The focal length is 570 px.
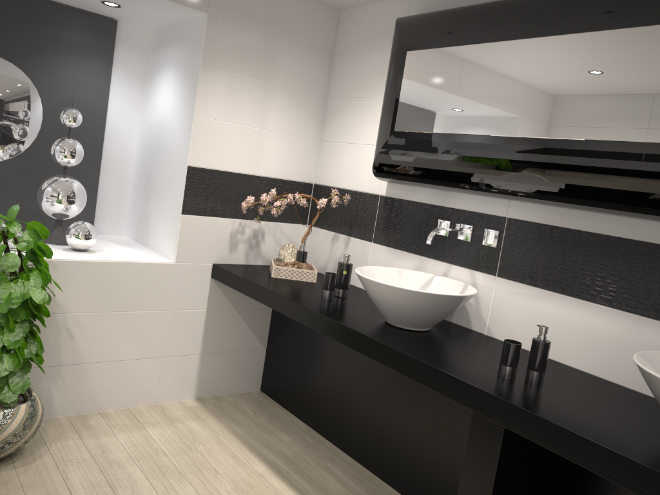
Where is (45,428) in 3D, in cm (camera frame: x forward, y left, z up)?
(288, 143, -100)

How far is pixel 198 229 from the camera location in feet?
10.9

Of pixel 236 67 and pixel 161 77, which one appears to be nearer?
pixel 236 67

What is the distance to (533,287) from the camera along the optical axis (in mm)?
2497

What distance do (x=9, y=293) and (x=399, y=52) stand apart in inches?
83.2

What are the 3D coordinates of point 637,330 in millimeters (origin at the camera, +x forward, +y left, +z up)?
(2152, -1157, -385)

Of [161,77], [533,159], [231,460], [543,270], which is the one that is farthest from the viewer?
[161,77]

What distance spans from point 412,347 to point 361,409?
92 cm

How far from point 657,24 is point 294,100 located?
2127mm

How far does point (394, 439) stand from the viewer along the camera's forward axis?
282cm

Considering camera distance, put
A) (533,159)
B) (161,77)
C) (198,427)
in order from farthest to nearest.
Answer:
(161,77) → (198,427) → (533,159)

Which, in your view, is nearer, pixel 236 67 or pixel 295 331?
pixel 236 67

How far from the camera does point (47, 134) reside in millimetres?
3494

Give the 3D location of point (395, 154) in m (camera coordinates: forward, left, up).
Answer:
(2.87, -0.33, 0.37)

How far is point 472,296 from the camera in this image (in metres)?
2.47

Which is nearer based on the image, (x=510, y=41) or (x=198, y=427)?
(x=510, y=41)

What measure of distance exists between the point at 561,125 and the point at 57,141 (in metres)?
2.64

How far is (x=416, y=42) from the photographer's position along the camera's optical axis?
278 cm

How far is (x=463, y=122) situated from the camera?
2521 mm

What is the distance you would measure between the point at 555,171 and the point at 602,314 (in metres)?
0.60

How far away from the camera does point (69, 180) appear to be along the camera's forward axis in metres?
3.26

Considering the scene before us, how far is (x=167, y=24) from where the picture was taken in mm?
3554

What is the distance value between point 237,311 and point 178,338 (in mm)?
398
